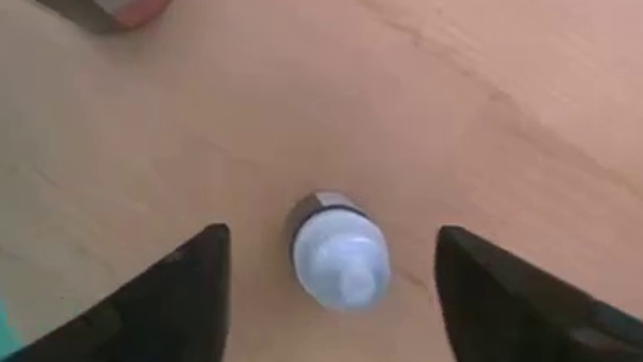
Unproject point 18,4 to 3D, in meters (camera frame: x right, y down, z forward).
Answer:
(-0.071, -0.042, 0.130)

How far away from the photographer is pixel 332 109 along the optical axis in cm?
13.8

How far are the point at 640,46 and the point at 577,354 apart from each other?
0.336ft

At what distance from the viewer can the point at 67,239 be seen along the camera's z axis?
0.135 m

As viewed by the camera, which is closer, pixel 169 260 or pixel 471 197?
pixel 169 260

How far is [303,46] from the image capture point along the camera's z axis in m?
0.136

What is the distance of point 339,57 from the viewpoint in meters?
0.137

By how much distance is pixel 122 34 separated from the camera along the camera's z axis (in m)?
0.132

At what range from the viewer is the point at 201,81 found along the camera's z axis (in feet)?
0.443

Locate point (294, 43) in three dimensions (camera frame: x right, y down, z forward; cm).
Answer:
(-0.7, -3.3, 13.6)

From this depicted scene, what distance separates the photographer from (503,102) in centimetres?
14.1

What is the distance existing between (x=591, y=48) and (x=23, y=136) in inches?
5.43

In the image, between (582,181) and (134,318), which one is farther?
(582,181)

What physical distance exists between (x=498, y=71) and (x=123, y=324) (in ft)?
0.354

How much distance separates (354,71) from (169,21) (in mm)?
45

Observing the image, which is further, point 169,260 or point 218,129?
point 218,129

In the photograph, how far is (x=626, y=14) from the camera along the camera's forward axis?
14.2 cm

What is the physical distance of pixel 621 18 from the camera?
142 millimetres

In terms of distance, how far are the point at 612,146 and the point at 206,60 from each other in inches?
3.96

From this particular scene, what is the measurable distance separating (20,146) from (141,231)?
0.035m

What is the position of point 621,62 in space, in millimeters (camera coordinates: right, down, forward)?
(72, -29, 143)
